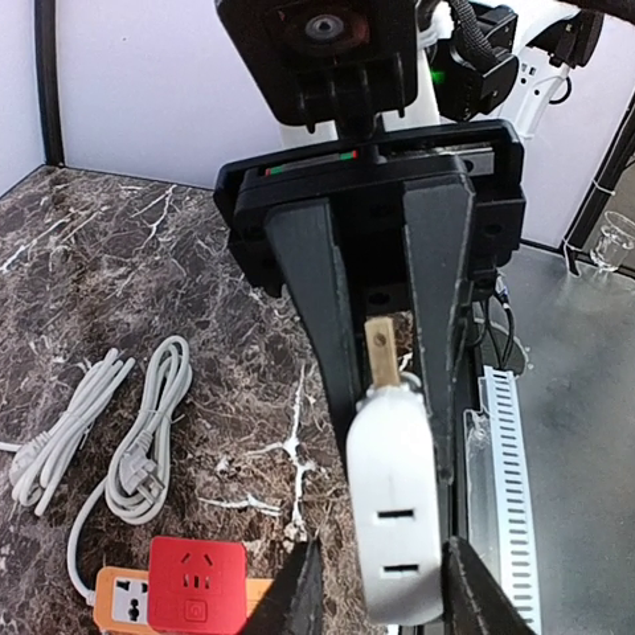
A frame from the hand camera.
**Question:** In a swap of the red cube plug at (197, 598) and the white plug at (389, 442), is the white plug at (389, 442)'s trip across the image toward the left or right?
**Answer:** left

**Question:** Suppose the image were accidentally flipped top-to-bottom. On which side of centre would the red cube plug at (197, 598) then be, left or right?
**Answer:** left

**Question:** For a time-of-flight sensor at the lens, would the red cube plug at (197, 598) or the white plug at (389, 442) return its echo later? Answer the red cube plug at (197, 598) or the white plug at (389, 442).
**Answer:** the red cube plug

